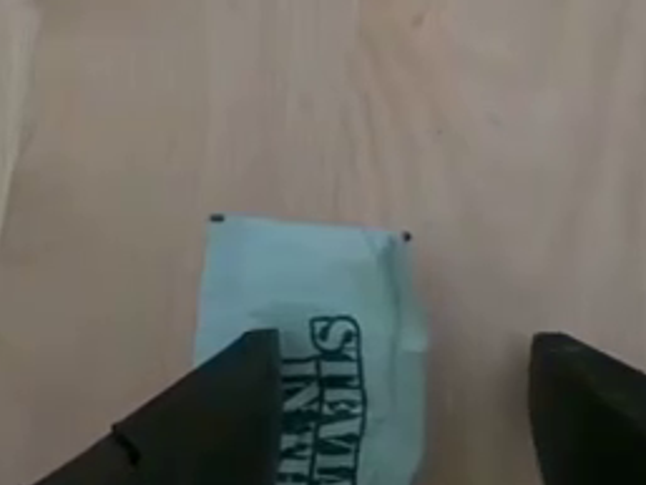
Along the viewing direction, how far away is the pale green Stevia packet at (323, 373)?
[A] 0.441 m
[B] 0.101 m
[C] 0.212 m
[B] 0.101 m

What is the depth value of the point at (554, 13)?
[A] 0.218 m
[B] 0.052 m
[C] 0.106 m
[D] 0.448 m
[C] 0.106 m

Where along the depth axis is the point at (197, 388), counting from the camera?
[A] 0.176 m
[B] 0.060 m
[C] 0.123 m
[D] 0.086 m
[D] 0.086 m

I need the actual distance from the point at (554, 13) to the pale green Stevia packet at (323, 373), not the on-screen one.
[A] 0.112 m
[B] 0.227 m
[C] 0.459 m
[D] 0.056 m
[D] 0.056 m

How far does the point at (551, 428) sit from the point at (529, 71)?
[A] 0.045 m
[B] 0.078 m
[A] 0.045 m

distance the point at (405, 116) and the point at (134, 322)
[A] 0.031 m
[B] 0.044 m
[B] 0.044 m

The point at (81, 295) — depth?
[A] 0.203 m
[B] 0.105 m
[B] 0.105 m

